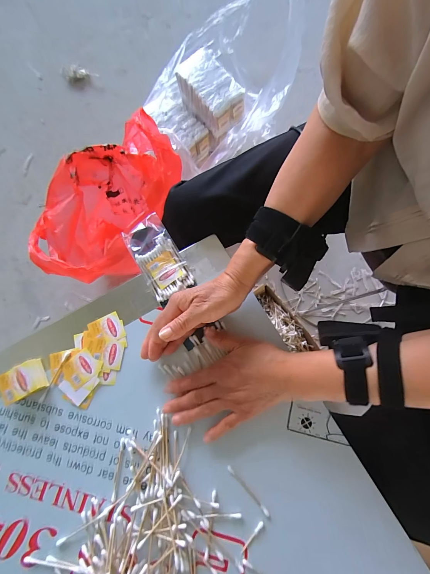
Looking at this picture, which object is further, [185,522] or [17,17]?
[17,17]

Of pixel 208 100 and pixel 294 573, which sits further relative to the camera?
pixel 208 100

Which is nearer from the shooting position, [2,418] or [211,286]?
[211,286]

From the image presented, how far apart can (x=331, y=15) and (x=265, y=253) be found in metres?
0.197

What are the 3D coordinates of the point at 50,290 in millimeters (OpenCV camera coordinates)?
(-543, 13, 830)

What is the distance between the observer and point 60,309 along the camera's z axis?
84.0 cm

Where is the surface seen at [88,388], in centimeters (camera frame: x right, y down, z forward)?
(-17.2, 13.8, 34.2)

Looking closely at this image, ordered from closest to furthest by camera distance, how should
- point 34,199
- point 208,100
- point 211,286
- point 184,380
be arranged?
point 211,286 < point 184,380 < point 208,100 < point 34,199

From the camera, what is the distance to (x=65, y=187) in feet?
1.998

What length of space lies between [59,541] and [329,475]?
34.8 centimetres

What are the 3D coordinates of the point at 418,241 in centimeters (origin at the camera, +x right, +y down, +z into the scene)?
(21.6, -4.8, 27.1)

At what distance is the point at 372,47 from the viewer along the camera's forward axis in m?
0.184

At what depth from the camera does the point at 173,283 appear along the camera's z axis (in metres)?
0.365

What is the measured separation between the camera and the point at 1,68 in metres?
1.014

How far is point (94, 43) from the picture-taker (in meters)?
0.980

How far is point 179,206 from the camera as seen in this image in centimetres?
37.8

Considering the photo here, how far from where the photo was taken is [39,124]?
3.148ft

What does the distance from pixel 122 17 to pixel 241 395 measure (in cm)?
148.8

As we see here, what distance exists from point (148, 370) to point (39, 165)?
99.4cm

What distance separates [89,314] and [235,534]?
0.338 meters

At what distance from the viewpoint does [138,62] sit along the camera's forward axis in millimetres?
1038

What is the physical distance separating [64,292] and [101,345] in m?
0.591

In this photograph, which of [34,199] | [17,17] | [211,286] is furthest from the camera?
[17,17]
